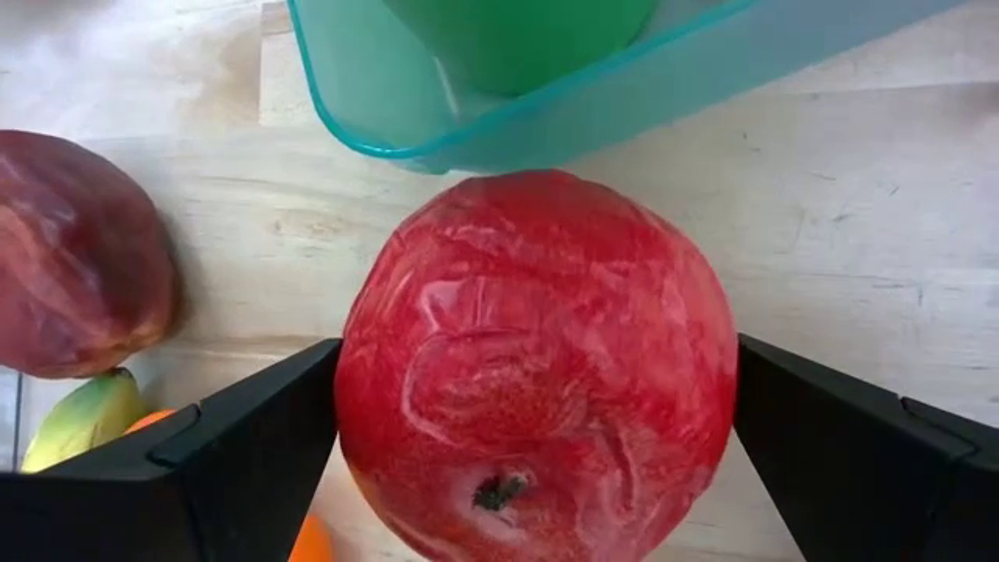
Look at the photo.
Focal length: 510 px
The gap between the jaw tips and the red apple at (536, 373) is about 1.5 inches.
